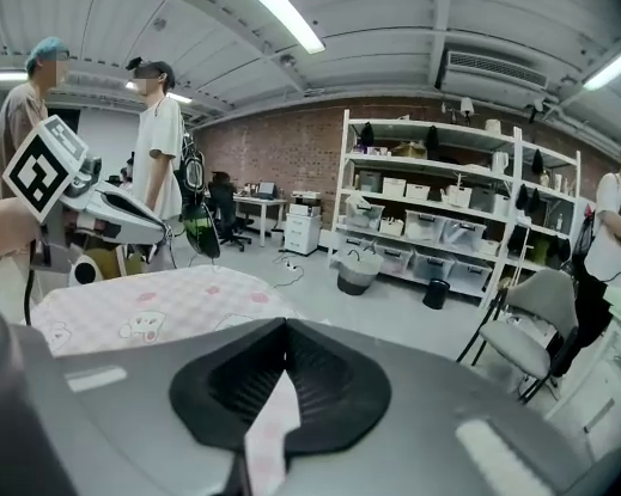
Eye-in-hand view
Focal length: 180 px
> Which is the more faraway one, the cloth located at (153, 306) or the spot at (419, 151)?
The spot at (419, 151).
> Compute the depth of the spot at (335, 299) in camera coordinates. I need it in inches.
69.4 in.
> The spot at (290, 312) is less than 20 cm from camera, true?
Nope.
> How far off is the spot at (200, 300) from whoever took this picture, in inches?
13.4 in.
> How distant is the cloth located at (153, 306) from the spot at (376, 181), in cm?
221.0 cm.
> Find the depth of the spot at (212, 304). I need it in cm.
34.0 cm.
